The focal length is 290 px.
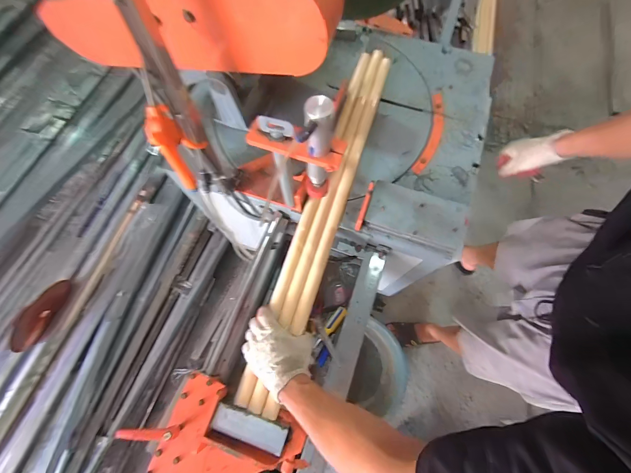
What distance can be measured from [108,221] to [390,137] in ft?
4.263

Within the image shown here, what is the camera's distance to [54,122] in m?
1.384

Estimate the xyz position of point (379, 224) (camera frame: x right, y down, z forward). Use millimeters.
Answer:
(136, -26, 610)

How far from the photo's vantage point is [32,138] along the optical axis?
1.359m

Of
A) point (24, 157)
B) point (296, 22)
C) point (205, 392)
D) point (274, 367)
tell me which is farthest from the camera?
point (24, 157)

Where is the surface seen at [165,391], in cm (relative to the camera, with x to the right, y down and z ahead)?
(-62.0, 64.3, 119.1)

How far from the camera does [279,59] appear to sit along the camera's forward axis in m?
0.413

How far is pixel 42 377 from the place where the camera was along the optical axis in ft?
3.685

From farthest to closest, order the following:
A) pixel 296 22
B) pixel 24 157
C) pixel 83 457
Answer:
pixel 24 157 > pixel 83 457 > pixel 296 22

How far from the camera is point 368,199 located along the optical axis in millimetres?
620

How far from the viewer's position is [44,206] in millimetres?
1304

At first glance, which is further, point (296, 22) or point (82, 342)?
point (82, 342)

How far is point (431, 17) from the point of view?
1688 mm

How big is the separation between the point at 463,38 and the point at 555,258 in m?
1.805

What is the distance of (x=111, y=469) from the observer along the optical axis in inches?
42.96

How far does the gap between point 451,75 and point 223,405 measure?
94.8 cm

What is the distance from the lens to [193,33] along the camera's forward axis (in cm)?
41.3

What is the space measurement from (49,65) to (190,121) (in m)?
1.873

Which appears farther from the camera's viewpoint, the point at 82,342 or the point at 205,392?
the point at 82,342

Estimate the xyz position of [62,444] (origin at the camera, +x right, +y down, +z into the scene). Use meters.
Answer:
(-0.942, 0.772, 1.070)

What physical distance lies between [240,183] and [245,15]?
352mm

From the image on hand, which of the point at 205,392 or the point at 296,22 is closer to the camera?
the point at 296,22

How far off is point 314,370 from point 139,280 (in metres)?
0.970
